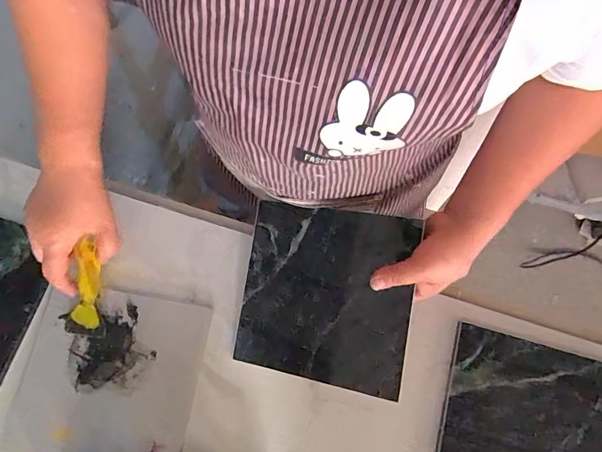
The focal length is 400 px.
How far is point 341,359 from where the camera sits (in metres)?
0.45

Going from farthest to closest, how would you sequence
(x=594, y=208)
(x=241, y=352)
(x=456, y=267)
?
(x=594, y=208) > (x=241, y=352) > (x=456, y=267)

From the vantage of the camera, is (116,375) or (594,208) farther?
(594,208)

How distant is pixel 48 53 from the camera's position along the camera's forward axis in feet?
1.25

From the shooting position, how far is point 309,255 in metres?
0.47

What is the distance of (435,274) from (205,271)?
279 millimetres

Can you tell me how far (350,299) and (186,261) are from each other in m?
0.21

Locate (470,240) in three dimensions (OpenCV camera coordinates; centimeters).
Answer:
(17.2, 1.5, 40.8)

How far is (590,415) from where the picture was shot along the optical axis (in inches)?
18.58

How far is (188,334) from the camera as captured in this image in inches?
19.38

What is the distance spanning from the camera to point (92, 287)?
0.47 metres

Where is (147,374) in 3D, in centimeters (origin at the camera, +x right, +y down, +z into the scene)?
(-18.2, 17.5, 47.4)

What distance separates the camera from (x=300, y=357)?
45.4 centimetres

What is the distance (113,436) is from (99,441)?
1.7 cm

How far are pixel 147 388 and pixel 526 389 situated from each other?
0.45m

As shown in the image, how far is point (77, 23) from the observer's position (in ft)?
1.26

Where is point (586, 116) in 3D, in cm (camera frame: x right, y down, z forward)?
(26.8, -10.3, 37.7)

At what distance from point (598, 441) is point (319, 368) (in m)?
0.34

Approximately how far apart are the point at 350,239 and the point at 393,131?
200 mm

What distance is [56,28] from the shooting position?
37.5cm

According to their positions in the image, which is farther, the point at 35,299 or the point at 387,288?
the point at 35,299

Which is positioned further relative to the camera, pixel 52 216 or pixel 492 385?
pixel 492 385

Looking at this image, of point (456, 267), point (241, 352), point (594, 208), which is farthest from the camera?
point (594, 208)
